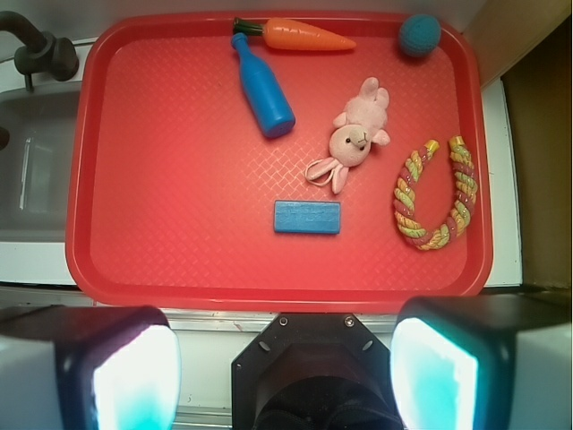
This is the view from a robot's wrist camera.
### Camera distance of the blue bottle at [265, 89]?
approx. 27.8 centimetres

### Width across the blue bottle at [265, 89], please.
approx. 3.2 centimetres

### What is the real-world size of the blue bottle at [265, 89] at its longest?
approx. 11.3 centimetres

